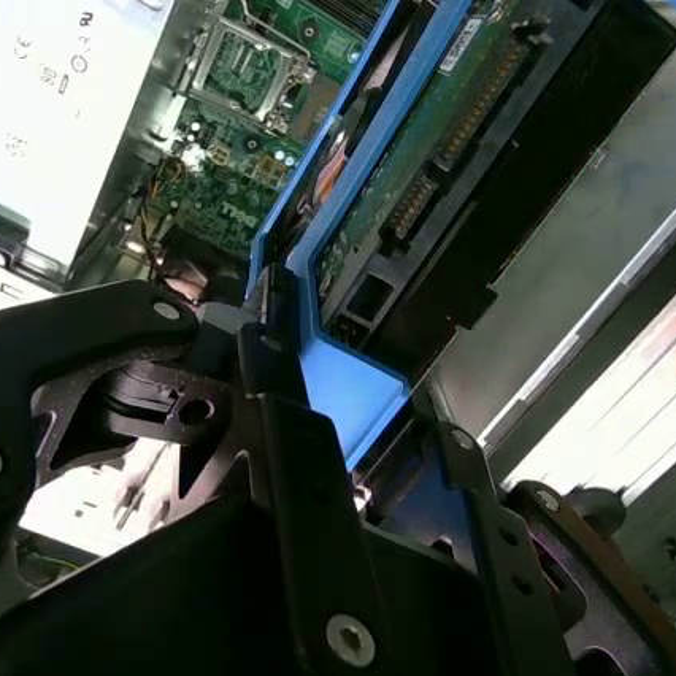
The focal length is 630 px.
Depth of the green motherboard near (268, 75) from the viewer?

38.5 centimeters or so.

